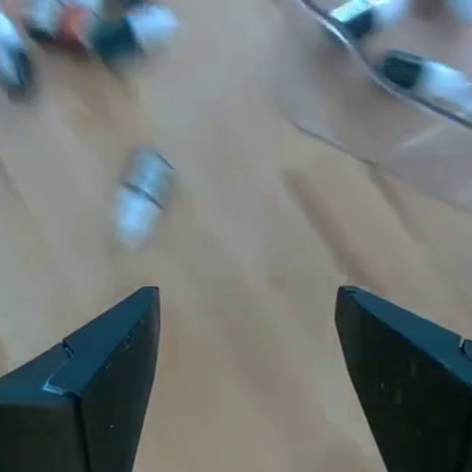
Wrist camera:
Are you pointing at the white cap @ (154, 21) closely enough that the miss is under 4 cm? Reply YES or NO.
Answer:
NO
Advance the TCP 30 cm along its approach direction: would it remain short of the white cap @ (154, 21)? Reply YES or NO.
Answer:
NO
